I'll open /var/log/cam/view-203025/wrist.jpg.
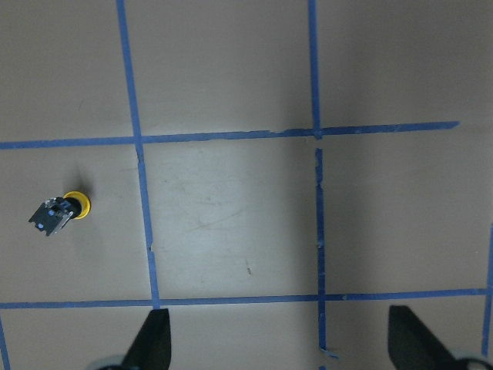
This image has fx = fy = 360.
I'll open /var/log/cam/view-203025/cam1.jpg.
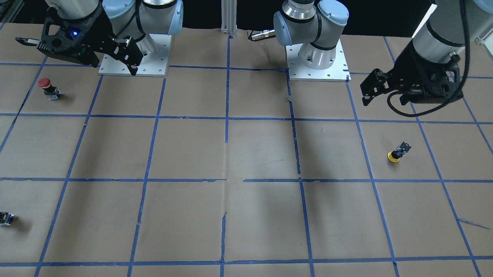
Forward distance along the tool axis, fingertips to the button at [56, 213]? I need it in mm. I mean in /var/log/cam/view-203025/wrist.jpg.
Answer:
Only counting the approach direction, the button at [56, 213] is forward of the fingertip plane by 265 millimetres.
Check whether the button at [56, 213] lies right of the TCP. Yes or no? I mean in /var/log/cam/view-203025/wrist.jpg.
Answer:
No
